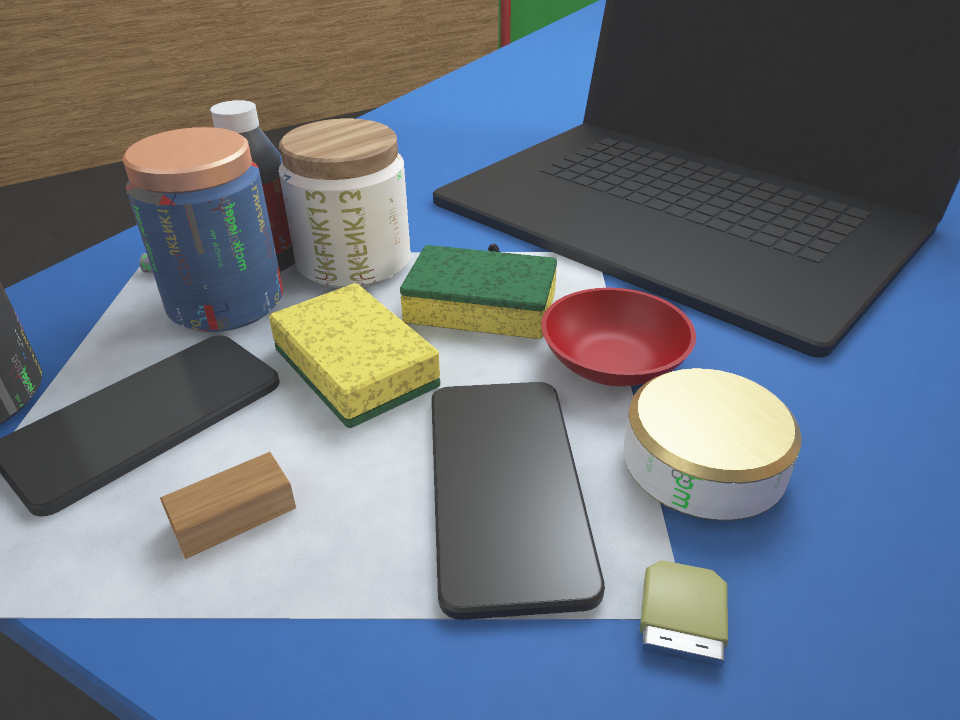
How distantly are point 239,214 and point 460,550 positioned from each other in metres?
0.26

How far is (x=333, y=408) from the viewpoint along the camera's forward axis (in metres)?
0.42

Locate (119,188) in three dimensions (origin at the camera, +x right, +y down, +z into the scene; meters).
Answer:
(-1.391, -0.662, 2.795)

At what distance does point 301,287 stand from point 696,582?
1.146 feet

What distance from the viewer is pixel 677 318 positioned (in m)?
0.46

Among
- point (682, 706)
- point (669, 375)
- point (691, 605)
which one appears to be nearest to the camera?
point (682, 706)

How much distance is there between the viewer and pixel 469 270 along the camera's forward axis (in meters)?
0.50

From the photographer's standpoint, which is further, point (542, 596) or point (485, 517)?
point (485, 517)

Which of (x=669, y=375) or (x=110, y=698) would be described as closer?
(x=110, y=698)

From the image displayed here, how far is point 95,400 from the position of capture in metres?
0.42

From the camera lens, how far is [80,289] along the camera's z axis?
0.54m

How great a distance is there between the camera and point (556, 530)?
1.127ft

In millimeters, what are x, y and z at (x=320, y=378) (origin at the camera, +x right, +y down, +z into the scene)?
(-92, 11, 418)

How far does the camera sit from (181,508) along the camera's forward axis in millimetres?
341

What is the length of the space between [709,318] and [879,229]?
194 mm

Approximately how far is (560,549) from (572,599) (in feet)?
0.09

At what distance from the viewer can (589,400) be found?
1.416 ft
